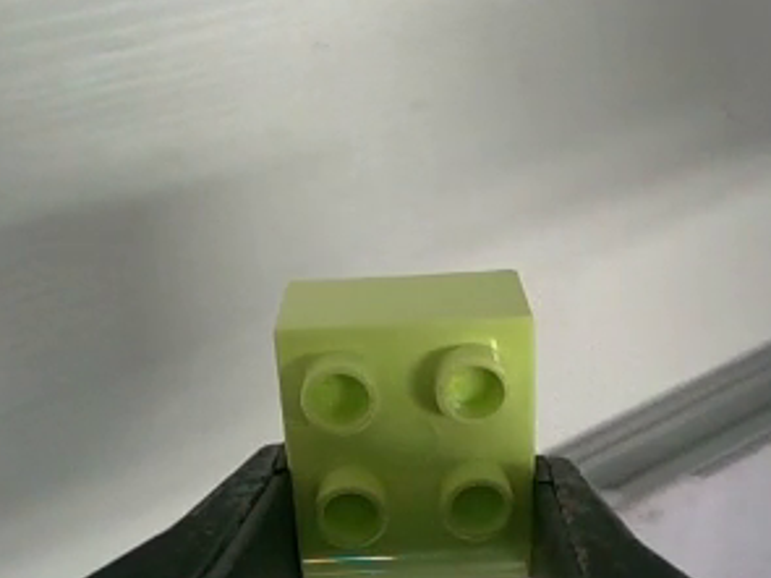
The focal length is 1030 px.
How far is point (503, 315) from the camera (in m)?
0.130
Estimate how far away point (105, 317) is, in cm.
22.7
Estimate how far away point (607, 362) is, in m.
0.329
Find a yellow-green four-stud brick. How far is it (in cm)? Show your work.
Pixel: (406, 430)
Endpoints: (285, 439), (533, 426)
Apparent size = sqrt((533 - 285)^2 + (439 - 426)^2) = 248 px
Physical size ≈ 3.2 cm
Distance = focal length * physical size / apparent size = 1030 * 3.2 / 248 = 13.3 cm
